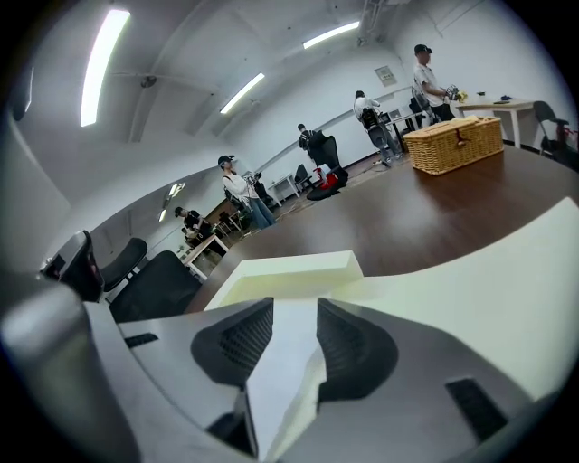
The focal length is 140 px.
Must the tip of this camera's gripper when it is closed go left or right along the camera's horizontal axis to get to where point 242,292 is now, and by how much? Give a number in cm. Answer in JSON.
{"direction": "left", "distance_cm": 8.4}

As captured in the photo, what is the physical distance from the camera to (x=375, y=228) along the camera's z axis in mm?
230

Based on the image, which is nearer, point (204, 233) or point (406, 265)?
point (406, 265)

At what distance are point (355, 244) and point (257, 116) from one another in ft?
15.690

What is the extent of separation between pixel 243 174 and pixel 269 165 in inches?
37.09

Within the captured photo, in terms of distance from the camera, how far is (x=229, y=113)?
3.007m

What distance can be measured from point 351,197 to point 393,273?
279 millimetres

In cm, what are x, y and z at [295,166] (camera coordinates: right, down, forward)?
(8.2, -207.3, 404.3)

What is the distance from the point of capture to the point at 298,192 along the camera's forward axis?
4.363 m

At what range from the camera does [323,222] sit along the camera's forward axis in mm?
365

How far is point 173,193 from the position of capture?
4138mm

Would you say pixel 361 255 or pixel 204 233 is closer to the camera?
pixel 361 255

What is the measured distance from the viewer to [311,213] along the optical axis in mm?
450

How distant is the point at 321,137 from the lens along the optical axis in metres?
1.611

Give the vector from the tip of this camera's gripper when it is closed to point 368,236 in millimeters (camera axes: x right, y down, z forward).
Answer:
(142, -47, 120)

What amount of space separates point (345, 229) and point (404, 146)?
3.829m

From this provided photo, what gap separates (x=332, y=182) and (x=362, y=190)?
4.598ft

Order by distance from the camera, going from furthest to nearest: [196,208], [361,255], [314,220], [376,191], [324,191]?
[196,208] → [324,191] → [314,220] → [376,191] → [361,255]

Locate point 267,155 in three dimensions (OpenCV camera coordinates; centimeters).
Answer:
(-81.0, -245.8, 399.9)

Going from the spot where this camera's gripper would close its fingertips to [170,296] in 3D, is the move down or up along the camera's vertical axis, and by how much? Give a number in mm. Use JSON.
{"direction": "down", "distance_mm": 284}

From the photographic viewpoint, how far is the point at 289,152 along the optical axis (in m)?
3.808

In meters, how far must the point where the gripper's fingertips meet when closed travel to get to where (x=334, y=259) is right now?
0.075

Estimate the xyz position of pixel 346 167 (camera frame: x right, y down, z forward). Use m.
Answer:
(1.604, -1.934, 3.683)

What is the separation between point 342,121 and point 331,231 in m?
4.188

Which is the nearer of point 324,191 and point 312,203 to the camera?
point 324,191

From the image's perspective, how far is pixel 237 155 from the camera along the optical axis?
13.384 ft

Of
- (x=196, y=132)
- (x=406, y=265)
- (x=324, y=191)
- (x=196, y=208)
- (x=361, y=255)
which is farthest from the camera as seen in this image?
(x=196, y=208)
